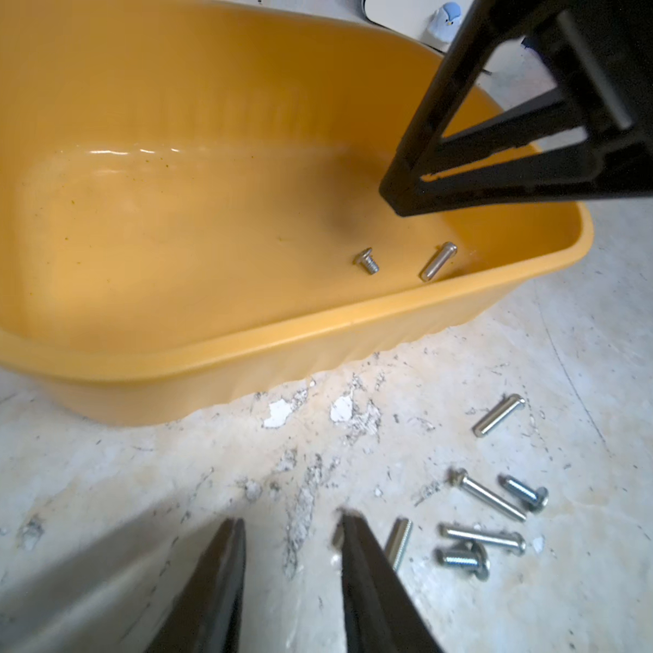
**Question:** How far must the end effector move forward until its tips are level with the pin-like screw @ (365,259) in centimetres? Answer in JSON.
**Answer:** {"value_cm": 12.8}

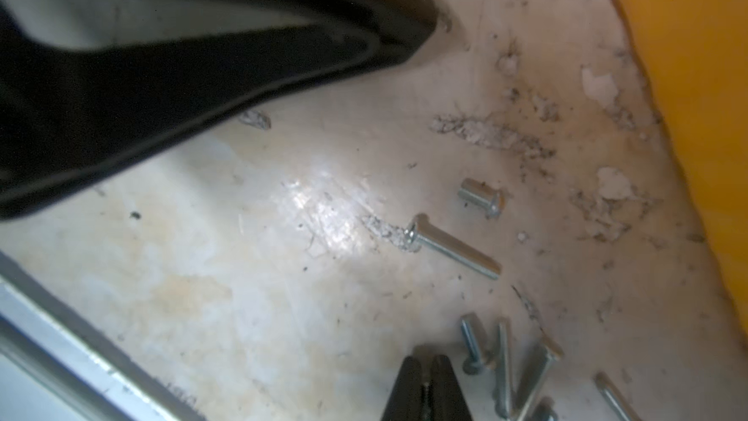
**Question:** How far must the end effector move forward until its tips are level with the screw @ (421,234) in centimetres? Answer in JSON.
**Answer:** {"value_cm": 1.5}

